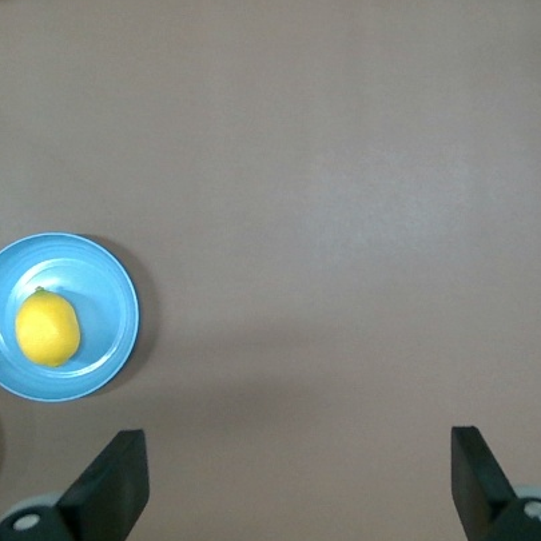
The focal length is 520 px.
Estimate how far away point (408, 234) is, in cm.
64.7
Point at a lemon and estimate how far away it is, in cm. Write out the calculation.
Position in the image: (47, 325)
Endpoints: (22, 304), (73, 354)
Apparent size = √((73 − 22)² + (354 − 304)²) = 71 px
Actual size ≈ 7.7 cm
Depth = focal length × actual size / apparent size = 520 × 7.7 / 71 = 56.4 cm
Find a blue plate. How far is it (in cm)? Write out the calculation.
Position in the image: (62, 263)
Endpoints: (52, 233), (52, 401)
Apparent size = 401 − 233 = 168 px
Actual size ≈ 19.8 cm
Depth = focal length × actual size / apparent size = 520 × 19.8 / 168 = 61.3 cm
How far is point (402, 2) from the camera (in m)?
0.656
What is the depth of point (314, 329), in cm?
63.8
